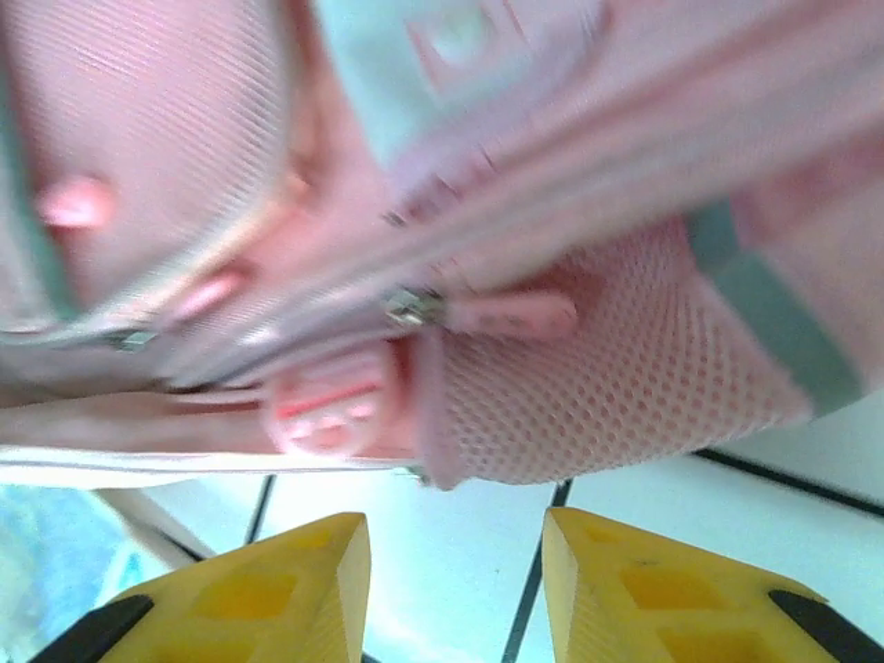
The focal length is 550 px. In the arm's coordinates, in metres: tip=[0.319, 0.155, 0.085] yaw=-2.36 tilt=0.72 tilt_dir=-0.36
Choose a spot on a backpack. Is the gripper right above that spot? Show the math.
Backpack: at (198, 196)
Spot straight below the gripper: (540, 492)
Offset right in the image ≈ -0.075 m
Offset up in the image ≈ 0.082 m
Image right, in the arm's axes = (cos(yaw), sin(yaw)) = (cos(-2.36), sin(-2.36)) = (-0.710, -0.704)
Image up, in the arm's axes = (-sin(yaw), cos(yaw)) = (0.704, -0.710)
Move = offset right * image right + offset up * image up = -0.075 * (-0.710, -0.704) + 0.082 * (0.704, -0.710) = (0.111, -0.005) m
Target = tip + move = (0.319, 0.155) + (0.111, -0.005) = (0.430, 0.150) m
Length of the move = sqrt(0.111^2 + (-0.005)^2) = 0.111 m
Lined up (within 0.02 m)? 0.111 >= 0.02, so no
